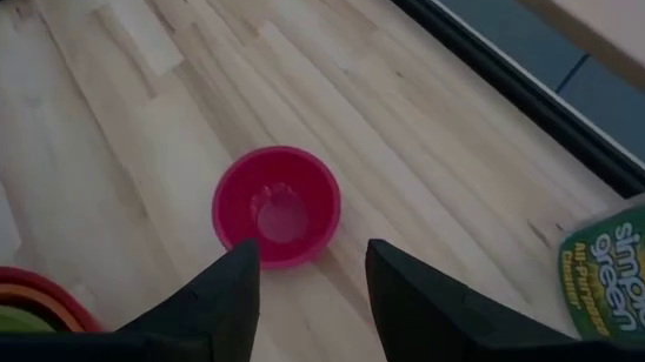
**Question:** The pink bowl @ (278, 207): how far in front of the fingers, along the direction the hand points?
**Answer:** 10.0 inches

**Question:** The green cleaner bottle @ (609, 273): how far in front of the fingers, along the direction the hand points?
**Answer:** 5.1 inches

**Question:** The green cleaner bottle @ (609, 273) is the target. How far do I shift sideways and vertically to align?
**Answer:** right: 8.7 inches, down: 3.7 inches

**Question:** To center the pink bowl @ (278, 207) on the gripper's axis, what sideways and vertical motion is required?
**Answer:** left: 0.3 inches, down: 3.8 inches

